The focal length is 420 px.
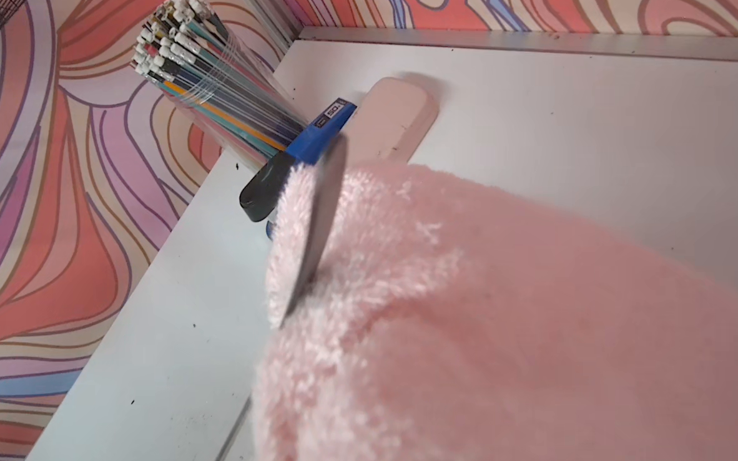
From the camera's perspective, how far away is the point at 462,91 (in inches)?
15.60

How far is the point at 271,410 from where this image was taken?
0.068 metres

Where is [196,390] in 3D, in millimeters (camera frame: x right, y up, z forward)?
(-165, -139, 402)

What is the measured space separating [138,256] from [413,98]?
43.7cm

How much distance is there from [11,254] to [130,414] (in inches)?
9.04

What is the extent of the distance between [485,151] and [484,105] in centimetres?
4.8

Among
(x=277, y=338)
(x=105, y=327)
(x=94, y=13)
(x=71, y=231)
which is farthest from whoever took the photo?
(x=105, y=327)

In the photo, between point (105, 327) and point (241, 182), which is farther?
point (105, 327)

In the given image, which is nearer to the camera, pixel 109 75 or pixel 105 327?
pixel 109 75

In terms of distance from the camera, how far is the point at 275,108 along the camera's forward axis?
1.301 feet

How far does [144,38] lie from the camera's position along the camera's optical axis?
1.053 feet

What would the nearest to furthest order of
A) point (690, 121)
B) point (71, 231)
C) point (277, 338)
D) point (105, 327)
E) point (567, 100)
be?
point (277, 338) < point (690, 121) < point (567, 100) < point (71, 231) < point (105, 327)

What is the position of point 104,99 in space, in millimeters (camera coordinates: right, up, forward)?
(-326, 150, 476)

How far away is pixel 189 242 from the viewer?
499 millimetres

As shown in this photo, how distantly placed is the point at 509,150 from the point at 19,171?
517 millimetres

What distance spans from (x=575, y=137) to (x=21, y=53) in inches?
21.46

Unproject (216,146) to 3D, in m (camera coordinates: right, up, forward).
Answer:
(-0.232, 0.119, 0.607)

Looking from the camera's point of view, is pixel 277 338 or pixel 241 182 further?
pixel 241 182

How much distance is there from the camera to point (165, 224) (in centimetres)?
58.7

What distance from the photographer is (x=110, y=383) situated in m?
0.461

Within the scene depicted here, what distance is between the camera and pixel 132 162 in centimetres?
52.4

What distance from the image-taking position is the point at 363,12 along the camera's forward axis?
512 mm

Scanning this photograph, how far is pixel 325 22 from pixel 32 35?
357mm
